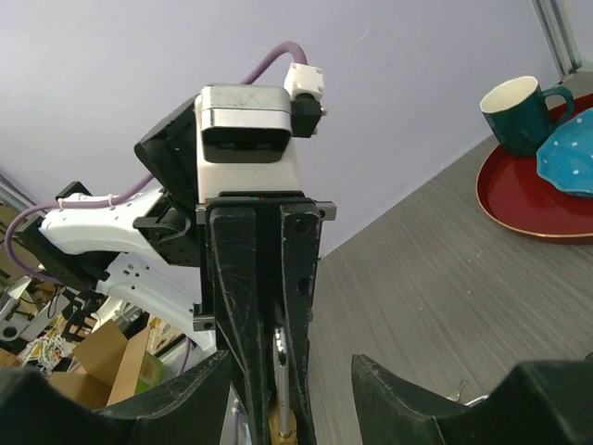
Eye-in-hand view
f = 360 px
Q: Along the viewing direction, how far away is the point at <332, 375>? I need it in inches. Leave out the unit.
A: 19.3
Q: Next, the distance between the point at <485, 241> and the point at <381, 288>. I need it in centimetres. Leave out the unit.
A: 15.1
